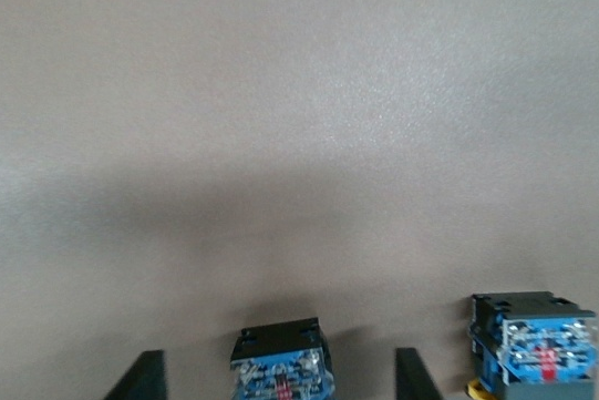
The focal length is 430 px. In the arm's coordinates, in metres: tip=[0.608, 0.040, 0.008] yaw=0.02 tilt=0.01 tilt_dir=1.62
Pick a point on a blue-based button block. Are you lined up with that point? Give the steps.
Blue-based button block: at (285, 385)
Going straight down, the gripper lands at: (279, 359)
Error right in the image ≈ 0.003 m
Error up in the image ≈ -0.001 m
Image right, in the arm's axes = (cos(yaw), sin(yaw)) = (cos(0.02), sin(0.02)) = (1.000, 0.020)
Image up, in the arm's axes = (-sin(yaw), cos(yaw)) = (-0.020, 1.000)
Move = error right × image right + error up × image up = 0.003 × (1.000, 0.020) + (-0.001) × (-0.020, 1.000) = (0.003, -0.001) m
New position = tip + move = (0.608, 0.040) + (0.003, -0.001) = (0.611, 0.039) m
Distance to move = √(0.003² + (-0.001)²) = 0.003 m
Lined up (within 0.02 m)? 0.003 < 0.02, so yes
